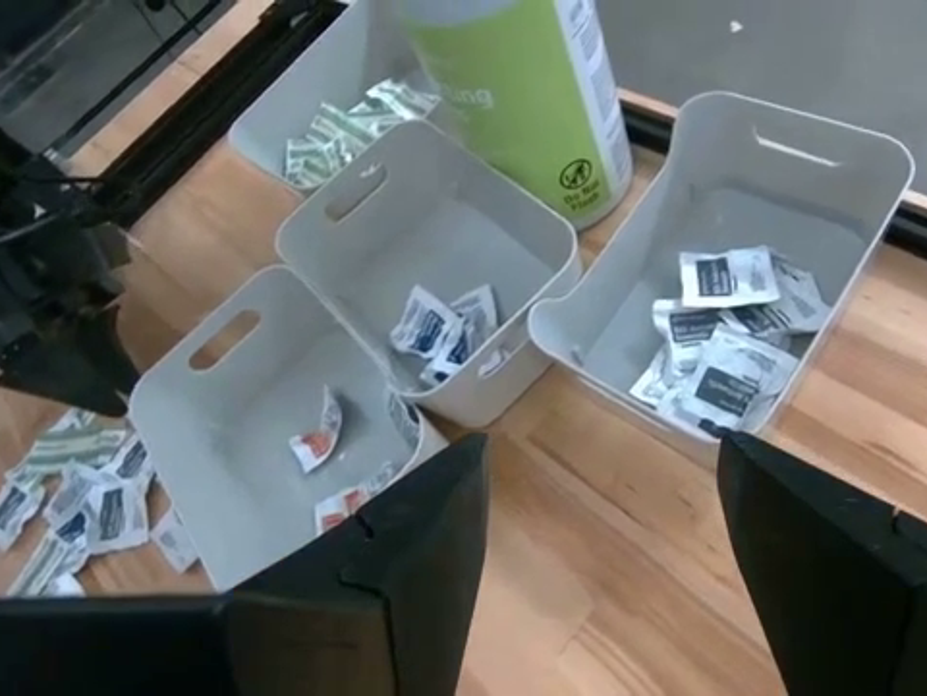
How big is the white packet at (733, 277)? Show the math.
True size ≈ 5.4 cm
Opposite edges: (682, 280), (773, 275)
Apparent size = √((773 − 682)² + (280 − 275)²) = 91 px
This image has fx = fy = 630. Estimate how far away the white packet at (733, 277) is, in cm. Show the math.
Distance = focal length × true size ÷ apparent size = 630 × 5.4 ÷ 91 = 37.4 cm
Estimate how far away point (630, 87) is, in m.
1.726
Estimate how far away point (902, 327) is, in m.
0.362
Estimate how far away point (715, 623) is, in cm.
32.3
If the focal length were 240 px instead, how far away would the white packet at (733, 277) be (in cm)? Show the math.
Distance = focal length × true size ÷ apparent size = 240 × 5.4 ÷ 91 = 14.2 cm
